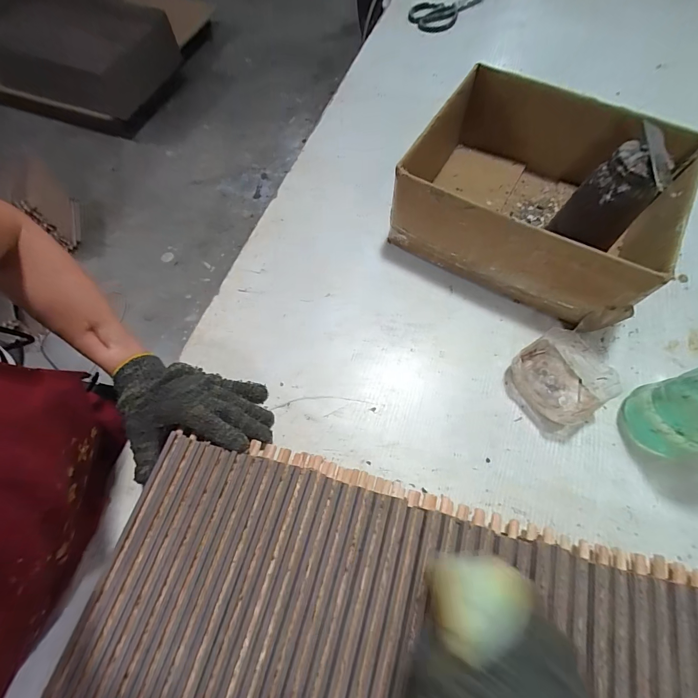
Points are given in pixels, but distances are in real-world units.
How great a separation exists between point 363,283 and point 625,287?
30.7 centimetres

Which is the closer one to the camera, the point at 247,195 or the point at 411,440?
the point at 411,440

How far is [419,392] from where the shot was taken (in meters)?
0.442

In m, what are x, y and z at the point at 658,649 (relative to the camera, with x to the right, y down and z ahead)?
(0.261, 0.254, 0.297)

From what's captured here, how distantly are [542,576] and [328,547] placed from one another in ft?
0.646

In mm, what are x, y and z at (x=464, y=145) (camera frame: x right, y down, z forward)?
(193, -340, 588)

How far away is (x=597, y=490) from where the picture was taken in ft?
1.292

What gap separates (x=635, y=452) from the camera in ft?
1.338

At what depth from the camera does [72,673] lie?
0.302 metres

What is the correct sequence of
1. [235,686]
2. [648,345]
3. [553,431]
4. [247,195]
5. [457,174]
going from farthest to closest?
[247,195]
[457,174]
[648,345]
[553,431]
[235,686]

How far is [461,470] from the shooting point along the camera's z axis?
0.405 m

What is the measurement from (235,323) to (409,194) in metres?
0.282

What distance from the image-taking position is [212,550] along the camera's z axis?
0.336m

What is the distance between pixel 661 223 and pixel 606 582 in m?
0.400

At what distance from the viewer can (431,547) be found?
1.087ft

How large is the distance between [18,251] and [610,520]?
0.666 meters

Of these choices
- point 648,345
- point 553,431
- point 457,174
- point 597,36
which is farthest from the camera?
point 597,36

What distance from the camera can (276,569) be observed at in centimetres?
32.9

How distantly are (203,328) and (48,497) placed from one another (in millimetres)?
268

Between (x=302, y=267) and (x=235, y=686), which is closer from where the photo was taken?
(x=235, y=686)

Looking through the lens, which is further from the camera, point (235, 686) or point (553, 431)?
point (553, 431)

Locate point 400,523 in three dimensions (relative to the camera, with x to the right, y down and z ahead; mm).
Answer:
(50, 169, 341)

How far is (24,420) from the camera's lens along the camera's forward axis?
228mm
